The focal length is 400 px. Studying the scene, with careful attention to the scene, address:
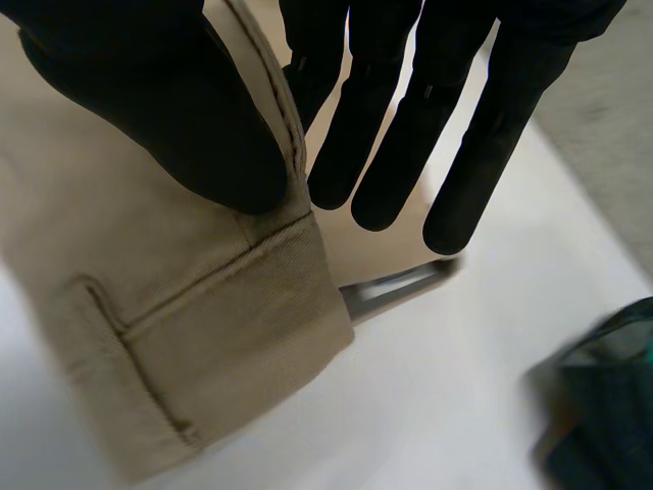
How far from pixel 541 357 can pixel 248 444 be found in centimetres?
26.2

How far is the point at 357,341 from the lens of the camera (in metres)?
0.243

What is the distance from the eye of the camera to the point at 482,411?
26.9 centimetres

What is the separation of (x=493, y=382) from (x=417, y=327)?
0.243 ft

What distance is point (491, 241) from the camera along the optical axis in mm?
377

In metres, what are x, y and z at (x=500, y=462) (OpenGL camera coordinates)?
(0.115, -0.143, -0.257)

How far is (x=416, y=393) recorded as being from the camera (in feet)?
0.814

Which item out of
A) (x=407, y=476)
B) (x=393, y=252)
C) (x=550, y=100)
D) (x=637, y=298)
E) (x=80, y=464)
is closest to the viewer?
(x=80, y=464)

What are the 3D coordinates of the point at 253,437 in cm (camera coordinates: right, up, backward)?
(-3.2, -9.1, -18.5)

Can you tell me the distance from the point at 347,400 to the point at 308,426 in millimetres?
28

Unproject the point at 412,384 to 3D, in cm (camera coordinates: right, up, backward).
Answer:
(5.6, -8.9, -25.0)

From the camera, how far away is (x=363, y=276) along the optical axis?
0.271 m

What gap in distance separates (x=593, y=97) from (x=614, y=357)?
43.4 cm

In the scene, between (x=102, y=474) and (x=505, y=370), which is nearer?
(x=102, y=474)

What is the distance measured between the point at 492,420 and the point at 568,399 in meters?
0.103

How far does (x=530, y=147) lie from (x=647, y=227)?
0.196 meters

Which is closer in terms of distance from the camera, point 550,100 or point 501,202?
point 501,202

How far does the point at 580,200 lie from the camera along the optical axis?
0.566 meters

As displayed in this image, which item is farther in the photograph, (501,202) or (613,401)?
(501,202)

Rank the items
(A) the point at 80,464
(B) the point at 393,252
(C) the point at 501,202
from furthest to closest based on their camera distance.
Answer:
(C) the point at 501,202
(B) the point at 393,252
(A) the point at 80,464

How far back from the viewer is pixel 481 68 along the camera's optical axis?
1.975 ft

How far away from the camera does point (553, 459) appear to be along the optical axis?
0.837 feet

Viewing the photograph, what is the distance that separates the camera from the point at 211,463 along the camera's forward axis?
171 millimetres
